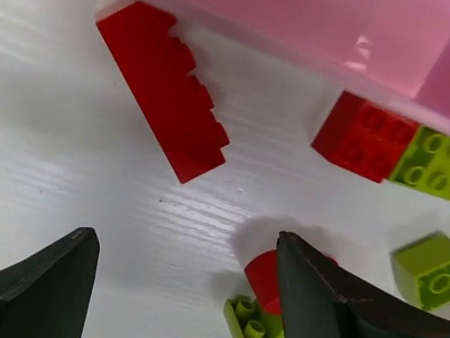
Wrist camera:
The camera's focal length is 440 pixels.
If you counted objects on each side of the photo's vertical midline, which side's count, left or right, would leave out the pink bin at pixel (320,16)?
a. left
b. right
a
Which way does the pink bin at pixel (320,16) travel if it's shoved outward, away from the photo's middle, right or left?
a. right
b. left
a
